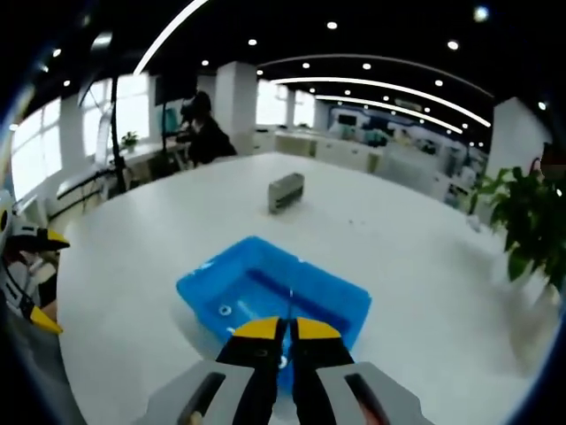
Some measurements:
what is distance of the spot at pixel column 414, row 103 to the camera 308.3 cm
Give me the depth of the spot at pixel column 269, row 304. 21.6 cm
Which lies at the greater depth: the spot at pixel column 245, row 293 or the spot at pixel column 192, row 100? the spot at pixel column 192, row 100
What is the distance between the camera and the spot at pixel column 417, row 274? 27.1 cm
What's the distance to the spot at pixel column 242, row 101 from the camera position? 319.3 cm
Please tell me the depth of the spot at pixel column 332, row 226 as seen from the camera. 39.0 cm
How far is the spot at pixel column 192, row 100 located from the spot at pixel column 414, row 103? 478.3 cm
